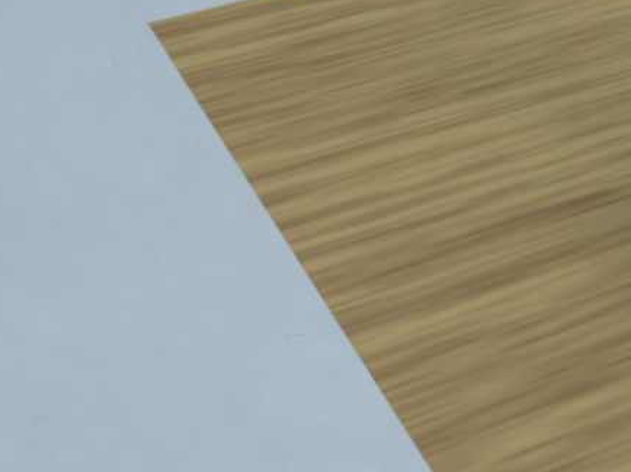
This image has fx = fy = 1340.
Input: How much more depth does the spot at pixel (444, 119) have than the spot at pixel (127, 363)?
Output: 10.5 cm
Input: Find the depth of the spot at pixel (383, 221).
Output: 55.6 cm
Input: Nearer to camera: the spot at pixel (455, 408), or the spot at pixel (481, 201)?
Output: The spot at pixel (455, 408)
